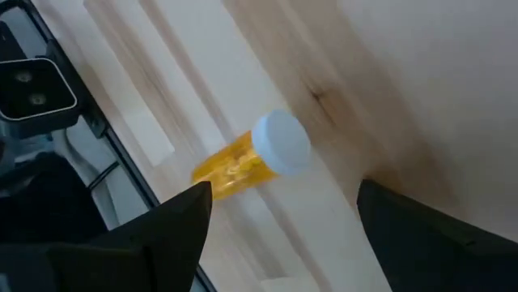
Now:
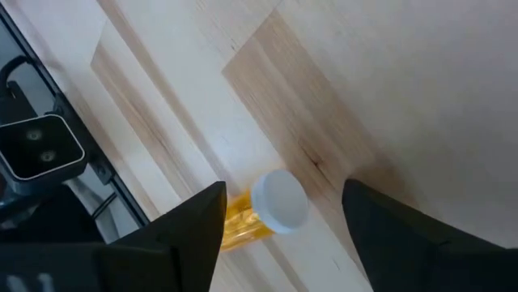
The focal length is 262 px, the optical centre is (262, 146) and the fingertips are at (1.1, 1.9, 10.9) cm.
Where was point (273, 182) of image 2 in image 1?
[273, 124]
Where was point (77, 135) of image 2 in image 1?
[69, 82]
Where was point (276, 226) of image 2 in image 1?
[276, 167]
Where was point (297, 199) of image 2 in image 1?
[298, 142]
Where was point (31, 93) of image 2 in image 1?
[23, 39]
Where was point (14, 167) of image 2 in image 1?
[3, 107]
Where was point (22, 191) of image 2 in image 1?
[11, 133]
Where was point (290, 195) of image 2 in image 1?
[292, 138]
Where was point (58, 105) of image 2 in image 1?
[51, 50]
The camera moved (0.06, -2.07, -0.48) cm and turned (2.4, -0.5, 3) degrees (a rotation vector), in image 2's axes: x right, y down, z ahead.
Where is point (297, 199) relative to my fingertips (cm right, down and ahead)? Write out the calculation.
Same point in image 1: (298, 142)
Lens distortion: small
With the camera's turn undone = (298, 142) rotated by (-2.4, 0.5, -3) degrees = (300, 151)
Disparity in y = 151 - 199 = -48 px
Pixels from centre = 151 - 146 = 5 px
Depth = (focal length * move down - pixels from centre * move ahead) / disparity = (262 * (-2.07) - 5 * (-0.48)) / (-48) = (-542.34 - (-2.4)) / (-48) = -539.94 / (-48) = 11.2 cm
Right of the camera = (x - centre x) * depth / focal length = (297 - 262) * 11.2 / 262 = 1.5 cm
Down from the camera = (y - centre y) * depth / focal length = (199 - 146) * 11.2 / 262 = 2.3 cm
Offset = (right, down, depth) - fingertips = (1.5, 2.3, 11.2) - (1.1, 1.9, 10.9) = (0.4, 0.4, 0.3) cm
Would closing now pinch that exact spot? yes
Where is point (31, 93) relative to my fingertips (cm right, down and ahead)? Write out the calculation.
Same point in image 1: (23, 39)
Lens distortion: small
With the camera's turn undone = (23, 39) rotated by (-2.4, 0.5, -3) degrees = (26, 65)
Disparity in y = 65 - 93 = -28 px
Pixels from centre = 65 - 146 = -81 px
Depth = (focal length * move down - pixels from centre * move ahead) / disparity = (262 * (-2.07) - (-81) * (-0.48)) / (-28) = (-542.34 - 38.88) / (-28) = -581.22 / (-28) = 20.8 cm
Right of the camera: about -18.6 cm
Down from the camera: about -4.3 cm
Offset = (right, down, depth) - fingertips = (-18.6, -4.3, 20.8) - (1.1, 1.9, 10.9) = (-19.7, -6.2, 9.9) cm
Would closing now pinch that exact spot? no
